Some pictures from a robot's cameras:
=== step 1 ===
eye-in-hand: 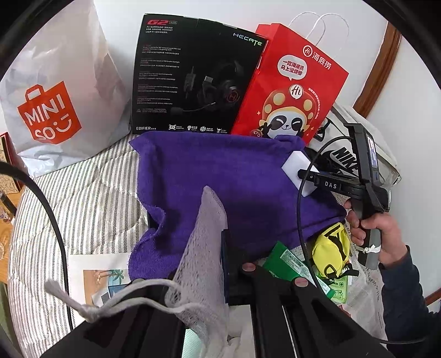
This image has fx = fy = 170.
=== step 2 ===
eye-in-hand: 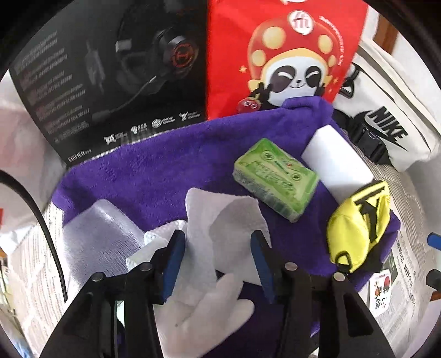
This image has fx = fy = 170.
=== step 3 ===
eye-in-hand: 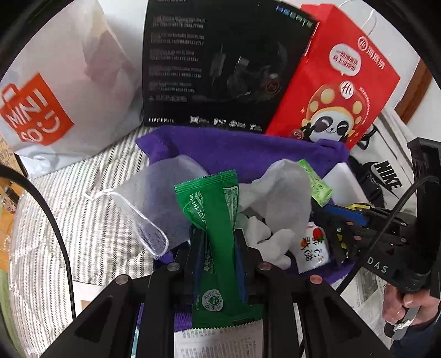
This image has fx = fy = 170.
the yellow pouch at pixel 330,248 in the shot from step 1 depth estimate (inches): 7.2
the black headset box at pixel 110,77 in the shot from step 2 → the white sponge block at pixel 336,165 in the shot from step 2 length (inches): 9.7
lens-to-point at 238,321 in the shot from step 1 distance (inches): 5.9
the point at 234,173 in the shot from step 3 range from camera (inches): 5.6
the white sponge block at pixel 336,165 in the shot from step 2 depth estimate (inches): 5.8
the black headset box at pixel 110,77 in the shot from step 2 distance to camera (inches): 4.4
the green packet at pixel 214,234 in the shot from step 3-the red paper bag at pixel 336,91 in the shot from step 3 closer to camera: green packet
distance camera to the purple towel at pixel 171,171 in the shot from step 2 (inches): 6.6
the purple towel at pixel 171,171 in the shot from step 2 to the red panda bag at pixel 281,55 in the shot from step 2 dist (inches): 7.2
